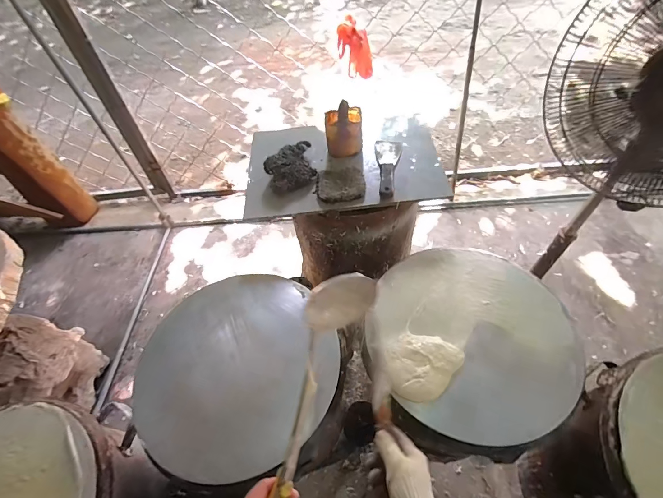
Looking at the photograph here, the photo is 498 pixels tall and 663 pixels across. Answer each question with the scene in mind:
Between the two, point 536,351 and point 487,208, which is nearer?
point 536,351

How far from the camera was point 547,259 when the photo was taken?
1.154 meters

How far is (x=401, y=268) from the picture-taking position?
0.738 meters

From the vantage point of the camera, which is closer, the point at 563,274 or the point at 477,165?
the point at 563,274

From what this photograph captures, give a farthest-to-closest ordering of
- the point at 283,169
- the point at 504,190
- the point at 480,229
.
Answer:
the point at 504,190, the point at 480,229, the point at 283,169

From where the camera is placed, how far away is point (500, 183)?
2.105 m

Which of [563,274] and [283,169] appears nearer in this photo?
[283,169]

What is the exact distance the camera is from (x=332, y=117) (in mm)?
841

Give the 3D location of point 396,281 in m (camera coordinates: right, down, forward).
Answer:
(0.142, 0.071, 0.717)

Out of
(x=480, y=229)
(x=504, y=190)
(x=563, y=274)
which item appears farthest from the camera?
(x=504, y=190)

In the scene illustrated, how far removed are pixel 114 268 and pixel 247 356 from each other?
162.8 centimetres

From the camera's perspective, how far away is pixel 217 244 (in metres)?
1.908

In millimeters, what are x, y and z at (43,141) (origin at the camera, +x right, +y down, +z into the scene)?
(-1759, -654, 2038)

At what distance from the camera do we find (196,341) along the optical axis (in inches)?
26.73

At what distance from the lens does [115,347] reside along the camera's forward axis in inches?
60.67

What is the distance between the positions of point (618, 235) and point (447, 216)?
85.6 centimetres

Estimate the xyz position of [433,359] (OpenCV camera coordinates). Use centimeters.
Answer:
(18.1, 19.7, 58.5)

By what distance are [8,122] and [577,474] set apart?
9.037 feet

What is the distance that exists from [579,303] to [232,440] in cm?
163.8

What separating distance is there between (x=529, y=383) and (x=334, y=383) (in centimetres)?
34.4

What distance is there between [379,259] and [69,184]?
202.5cm

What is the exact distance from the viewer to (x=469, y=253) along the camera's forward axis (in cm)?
74.9

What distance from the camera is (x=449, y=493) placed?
1134 mm
